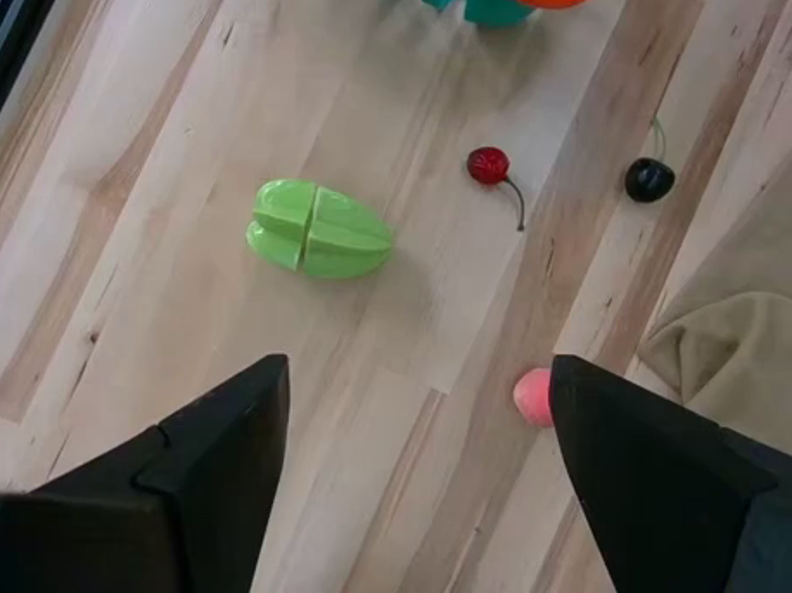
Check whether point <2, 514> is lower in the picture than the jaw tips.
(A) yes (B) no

(A) yes

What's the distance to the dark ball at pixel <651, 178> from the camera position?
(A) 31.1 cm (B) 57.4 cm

(A) 31.1 cm

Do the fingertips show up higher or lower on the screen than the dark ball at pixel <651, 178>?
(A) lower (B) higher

(A) lower

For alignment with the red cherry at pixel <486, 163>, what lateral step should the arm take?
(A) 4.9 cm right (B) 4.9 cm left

(A) 4.9 cm right

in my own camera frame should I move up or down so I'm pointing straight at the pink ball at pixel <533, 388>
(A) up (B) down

(B) down

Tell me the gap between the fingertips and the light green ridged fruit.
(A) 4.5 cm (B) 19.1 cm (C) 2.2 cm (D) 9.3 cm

(B) 19.1 cm

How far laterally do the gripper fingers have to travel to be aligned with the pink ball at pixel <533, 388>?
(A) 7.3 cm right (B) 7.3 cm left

(A) 7.3 cm right

